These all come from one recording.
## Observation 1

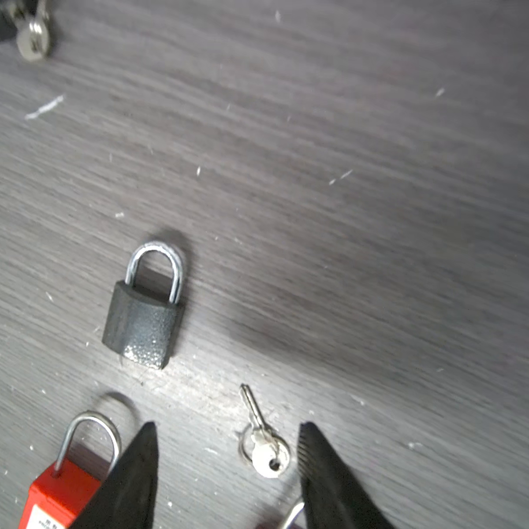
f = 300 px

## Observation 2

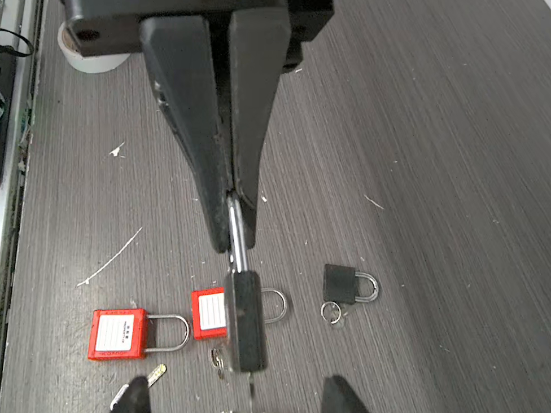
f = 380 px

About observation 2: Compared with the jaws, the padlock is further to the left in the image.
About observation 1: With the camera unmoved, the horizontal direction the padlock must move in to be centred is right.
